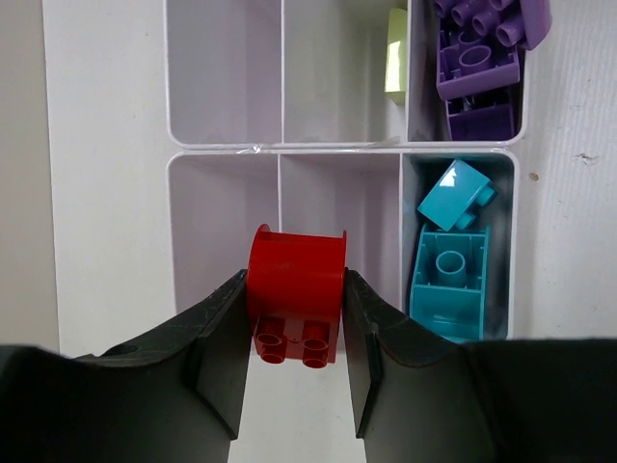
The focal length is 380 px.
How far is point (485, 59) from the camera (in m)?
0.156
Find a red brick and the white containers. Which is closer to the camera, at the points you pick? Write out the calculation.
Red brick: at (296, 284), depth ~ 13.0 cm
White containers: at (224, 81), depth ~ 19.5 cm
Comparison: 13.0 < 19.5
Answer: red brick
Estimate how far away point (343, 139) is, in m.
0.231
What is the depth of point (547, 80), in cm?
21.7
